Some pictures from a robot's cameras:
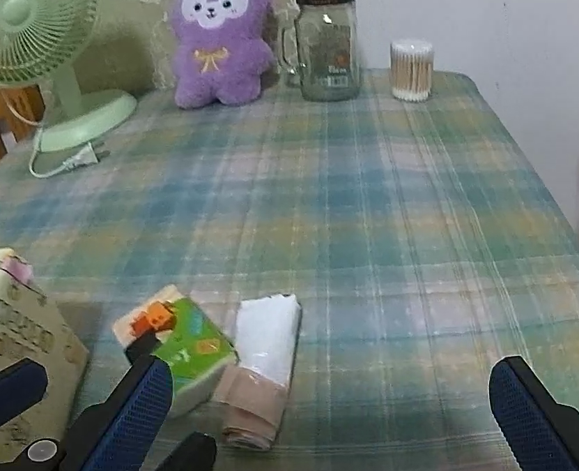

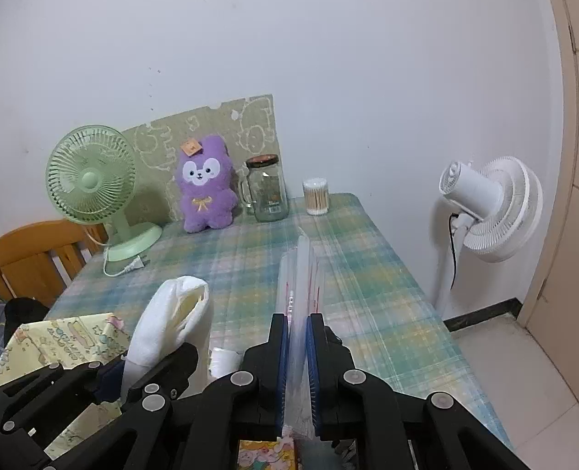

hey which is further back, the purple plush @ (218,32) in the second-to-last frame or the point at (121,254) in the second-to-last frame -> The purple plush @ (218,32) in the second-to-last frame is more distant.
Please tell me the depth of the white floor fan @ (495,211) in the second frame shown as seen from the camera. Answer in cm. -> It's about 55.2 centimetres away.
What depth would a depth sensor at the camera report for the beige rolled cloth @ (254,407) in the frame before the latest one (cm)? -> About 20.6 centimetres.
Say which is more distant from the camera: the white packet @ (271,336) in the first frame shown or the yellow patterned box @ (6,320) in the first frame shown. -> The white packet.
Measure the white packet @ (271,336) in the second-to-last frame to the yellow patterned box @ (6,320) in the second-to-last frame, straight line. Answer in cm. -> 14.8 centimetres or so.
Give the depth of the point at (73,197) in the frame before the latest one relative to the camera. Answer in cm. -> About 42.4 centimetres from the camera.
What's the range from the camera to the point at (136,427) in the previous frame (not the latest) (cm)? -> Looks like 9.1 centimetres.
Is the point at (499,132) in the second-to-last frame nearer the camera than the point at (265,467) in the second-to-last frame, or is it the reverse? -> The point at (265,467) in the second-to-last frame is closer.
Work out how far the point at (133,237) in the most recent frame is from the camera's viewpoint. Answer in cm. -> Close to 62.8 centimetres.
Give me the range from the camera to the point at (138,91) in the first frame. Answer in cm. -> The camera is 65.5 centimetres from the point at (138,91) in the first frame.
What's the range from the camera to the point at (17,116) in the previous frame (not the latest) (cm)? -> Maybe 64.0 centimetres.
